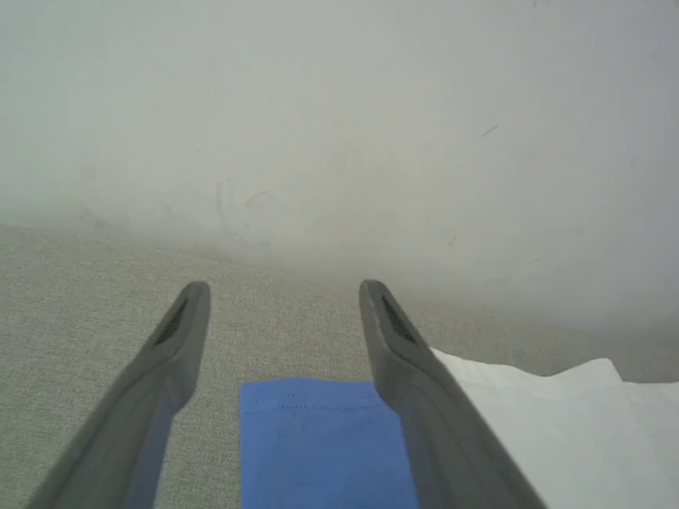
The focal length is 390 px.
Of pixel (226, 117) and pixel (560, 472), the camera is closer to pixel (560, 472).
From pixel (247, 24) to pixel (226, 117) it is 0.08 meters.
In this image, the depth of pixel (579, 150) is roughly 0.37 meters.
